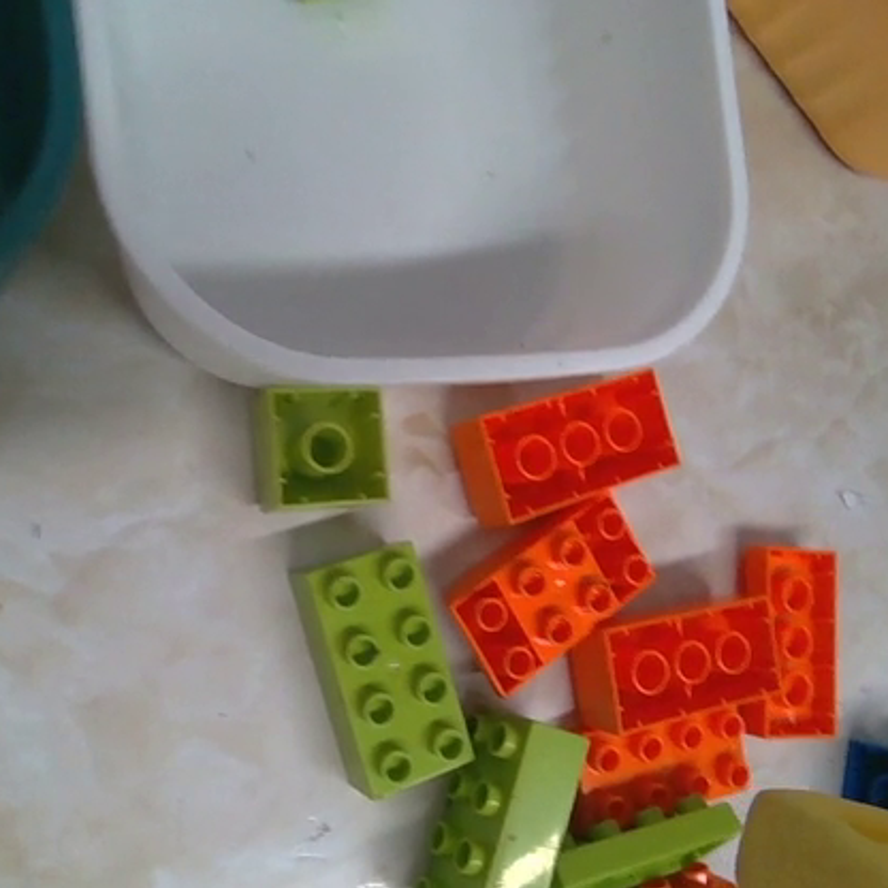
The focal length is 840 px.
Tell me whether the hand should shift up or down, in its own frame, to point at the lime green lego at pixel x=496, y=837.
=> down
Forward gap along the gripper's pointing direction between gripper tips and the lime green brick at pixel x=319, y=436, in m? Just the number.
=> 0.144
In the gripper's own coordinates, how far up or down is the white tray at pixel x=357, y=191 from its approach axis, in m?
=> 0.050 up
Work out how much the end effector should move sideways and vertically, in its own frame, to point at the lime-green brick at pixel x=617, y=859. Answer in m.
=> 0.073 to the right and 0.116 down
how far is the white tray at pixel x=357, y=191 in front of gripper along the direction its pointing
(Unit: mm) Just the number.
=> 196
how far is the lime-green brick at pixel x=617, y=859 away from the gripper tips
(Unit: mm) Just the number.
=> 170
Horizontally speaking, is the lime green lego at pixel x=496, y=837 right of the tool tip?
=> yes
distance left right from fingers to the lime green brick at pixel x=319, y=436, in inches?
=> 0.4 to the left
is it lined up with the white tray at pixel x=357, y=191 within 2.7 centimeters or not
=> no
